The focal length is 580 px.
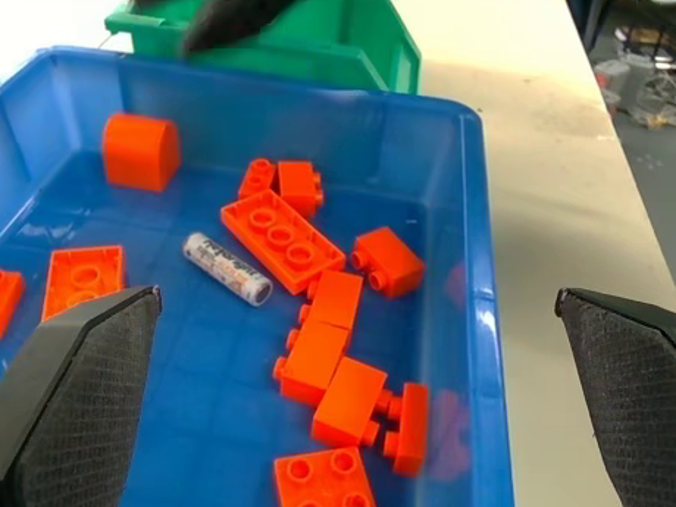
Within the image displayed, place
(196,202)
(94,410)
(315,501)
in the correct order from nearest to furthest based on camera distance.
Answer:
(94,410), (315,501), (196,202)

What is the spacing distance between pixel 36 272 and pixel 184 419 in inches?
4.08

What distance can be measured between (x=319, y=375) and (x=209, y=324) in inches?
2.27

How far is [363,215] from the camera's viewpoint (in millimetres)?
303

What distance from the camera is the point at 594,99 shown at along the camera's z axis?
0.473m

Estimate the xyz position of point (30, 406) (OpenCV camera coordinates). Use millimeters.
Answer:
(-33, 17, 60)

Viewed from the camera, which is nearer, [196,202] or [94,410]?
[94,410]

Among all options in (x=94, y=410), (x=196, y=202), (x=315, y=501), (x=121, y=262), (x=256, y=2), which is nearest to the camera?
(x=94, y=410)

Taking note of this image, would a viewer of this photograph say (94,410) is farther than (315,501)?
No

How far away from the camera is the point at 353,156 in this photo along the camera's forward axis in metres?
0.307

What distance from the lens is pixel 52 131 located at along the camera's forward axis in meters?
0.298

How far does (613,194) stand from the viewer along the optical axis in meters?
0.370

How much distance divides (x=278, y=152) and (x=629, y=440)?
0.255 m

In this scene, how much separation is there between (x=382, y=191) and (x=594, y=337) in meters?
0.227

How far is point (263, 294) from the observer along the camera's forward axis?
248 millimetres

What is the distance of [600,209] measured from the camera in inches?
13.97

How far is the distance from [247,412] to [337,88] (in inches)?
6.49

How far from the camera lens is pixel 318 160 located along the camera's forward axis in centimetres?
31.1

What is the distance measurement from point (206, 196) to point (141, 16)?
0.098 meters

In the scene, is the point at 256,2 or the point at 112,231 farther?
the point at 112,231

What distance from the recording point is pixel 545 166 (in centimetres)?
38.2

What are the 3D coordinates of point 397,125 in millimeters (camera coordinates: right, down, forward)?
(30, -65, 295)

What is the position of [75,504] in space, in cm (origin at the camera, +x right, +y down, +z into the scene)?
(-3.1, 3.0, 6.5)
